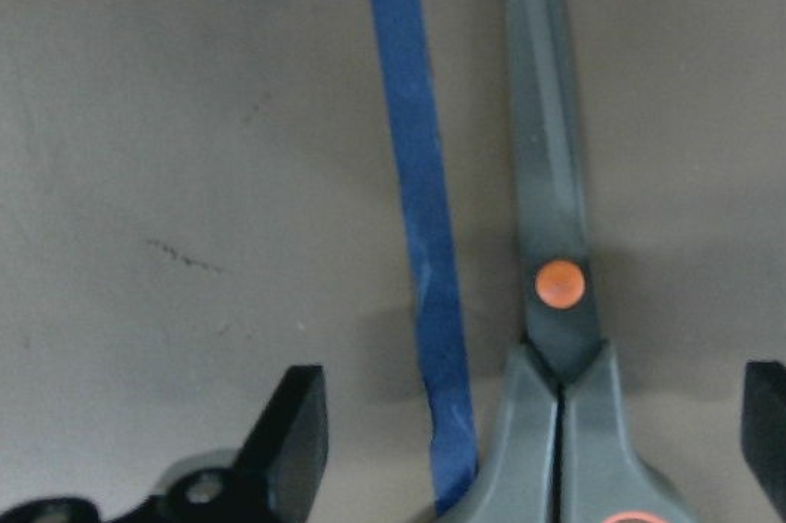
Which side, right or left, should the arm veer to avoid clipping the orange pivot rivet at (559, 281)? Answer: left
Suppose you stand behind the camera facing the same way. Which shoulder, right or left, is the scissors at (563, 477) farther from? Answer: left
If you pan a magnifier downward starting at the photo's top edge, which of the orange pivot rivet or the scissors does it pass over first? Answer: the orange pivot rivet
